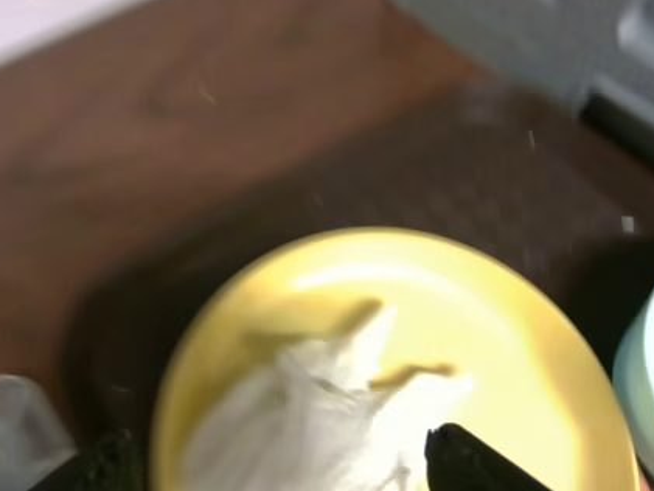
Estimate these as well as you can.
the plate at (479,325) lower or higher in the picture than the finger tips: higher
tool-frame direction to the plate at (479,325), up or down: down
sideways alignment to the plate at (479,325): 9.2 centimetres to the right
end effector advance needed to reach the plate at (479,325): 12.5 centimetres
